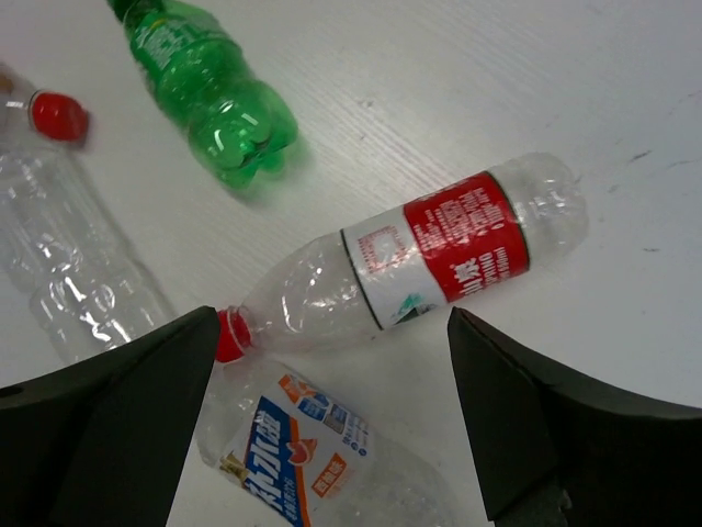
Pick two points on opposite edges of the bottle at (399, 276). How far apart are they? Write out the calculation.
True span ≈ 5.9 cm
Endpoints: (375, 217), (415, 315)
Apparent span = √((415 - 375)² + (315 - 217)²) = 106 px
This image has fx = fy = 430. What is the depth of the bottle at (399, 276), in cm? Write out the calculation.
Distance = focal length · true span / apparent span = 430 · 5.9 / 106 = 23.9 cm
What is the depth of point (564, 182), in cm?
22.4
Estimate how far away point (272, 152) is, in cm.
25.6
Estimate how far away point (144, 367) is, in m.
0.10
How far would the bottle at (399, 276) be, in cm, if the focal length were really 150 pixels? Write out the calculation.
Distance = focal length · true span / apparent span = 150 · 5.9 / 106 = 8.3 cm
